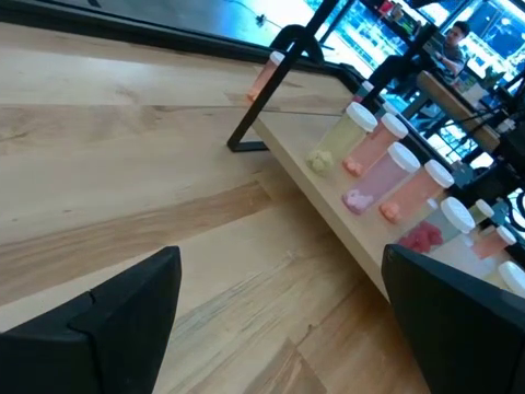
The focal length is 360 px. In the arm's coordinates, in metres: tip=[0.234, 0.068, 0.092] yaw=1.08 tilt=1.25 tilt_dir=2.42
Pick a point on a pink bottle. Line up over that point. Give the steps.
Pink bottle: at (397, 163)
Going straight down, the gripper lands at: (148, 376)
Offset right in the image ≈ 0.123 m
Offset up in the image ≈ 0.145 m
Image right, in the arm's axes = (cos(yaw), sin(yaw)) = (cos(1.08), sin(1.08)) = (0.471, 0.882)
Image up, in the arm's axes = (-sin(yaw), cos(yaw)) = (-0.882, 0.471)
Move = offset right × image right + offset up × image up = 0.123 × (0.471, 0.882) + 0.145 × (-0.882, 0.471) = (-0.070, 0.177) m
Goal = tip + move = (0.234, 0.068) + (-0.070, 0.177) = (0.164, 0.245) m
Length of the move = √((-0.070)² + 0.177²) = 0.190 m
Lined up before moving (within 0.02 m)? 0.190 ≥ 0.02, so no
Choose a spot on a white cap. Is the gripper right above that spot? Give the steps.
White cap: at (456, 212)
Going straight down, the gripper lands at: (148, 376)
Offset right in the image ≈ 0.159 m
Offset up in the image ≈ 0.108 m
Image right, in the arm's axes = (cos(yaw), sin(yaw)) = (cos(1.08), sin(1.08)) = (0.471, 0.882)
Image up, in the arm's axes = (-sin(yaw), cos(yaw)) = (-0.882, 0.471)
Move = offset right × image right + offset up × image up = 0.159 × (0.471, 0.882) + 0.108 × (-0.882, 0.471) = (-0.020, 0.191) m
Goal = tip + move = (0.234, 0.068) + (-0.020, 0.191) = (0.214, 0.259) m
Length of the move = √((-0.020)² + 0.191²) = 0.192 m
Lined up (within 0.02 m)? 0.192 ≥ 0.02, so no
